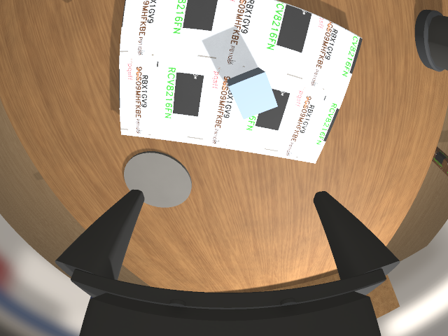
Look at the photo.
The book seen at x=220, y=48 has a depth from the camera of 144 millimetres.
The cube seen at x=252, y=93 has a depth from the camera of 140 millimetres.
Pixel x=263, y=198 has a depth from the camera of 276 millimetres.
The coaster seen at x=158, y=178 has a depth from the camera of 248 millimetres.
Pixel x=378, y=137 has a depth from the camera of 218 millimetres.
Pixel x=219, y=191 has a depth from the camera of 268 millimetres.
